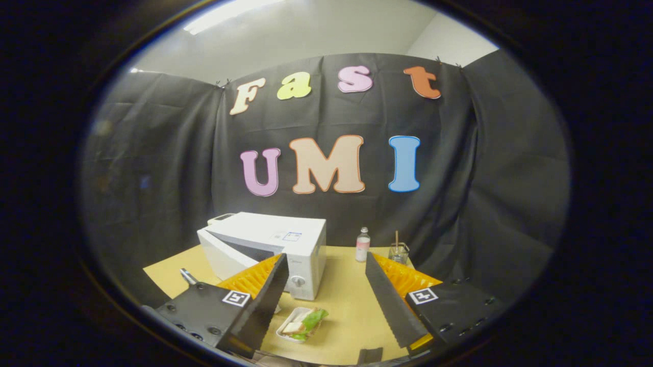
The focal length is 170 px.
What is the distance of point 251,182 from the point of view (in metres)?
0.913

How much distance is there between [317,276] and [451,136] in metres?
0.926

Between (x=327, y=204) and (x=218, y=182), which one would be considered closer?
(x=327, y=204)

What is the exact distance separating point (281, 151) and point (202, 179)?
68.3 cm

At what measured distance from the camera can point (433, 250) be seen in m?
0.756

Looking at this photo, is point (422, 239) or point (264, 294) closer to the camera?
point (264, 294)

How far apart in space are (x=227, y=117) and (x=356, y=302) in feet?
4.545

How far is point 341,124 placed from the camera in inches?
29.73

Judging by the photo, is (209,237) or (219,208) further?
(219,208)

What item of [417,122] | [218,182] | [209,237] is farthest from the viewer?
[218,182]

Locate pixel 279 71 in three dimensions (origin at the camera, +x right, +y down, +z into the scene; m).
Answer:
(-0.328, -0.879, 0.791)

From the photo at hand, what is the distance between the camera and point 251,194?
3.032 ft

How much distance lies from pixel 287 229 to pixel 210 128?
106.2 cm

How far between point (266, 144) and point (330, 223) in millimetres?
605

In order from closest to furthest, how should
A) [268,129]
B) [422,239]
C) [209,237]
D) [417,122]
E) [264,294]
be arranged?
[264,294] → [209,237] → [417,122] → [422,239] → [268,129]

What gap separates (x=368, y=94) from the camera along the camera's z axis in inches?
27.68

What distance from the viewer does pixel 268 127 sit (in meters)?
0.840

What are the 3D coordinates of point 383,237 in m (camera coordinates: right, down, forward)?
(0.294, 0.304, 0.801)

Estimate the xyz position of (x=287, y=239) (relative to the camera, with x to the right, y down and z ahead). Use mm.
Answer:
(-122, 179, 461)

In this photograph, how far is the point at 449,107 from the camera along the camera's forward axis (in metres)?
0.596

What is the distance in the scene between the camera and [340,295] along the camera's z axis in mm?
457

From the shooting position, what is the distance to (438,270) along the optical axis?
2.428 feet

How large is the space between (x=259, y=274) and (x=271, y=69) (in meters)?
1.275
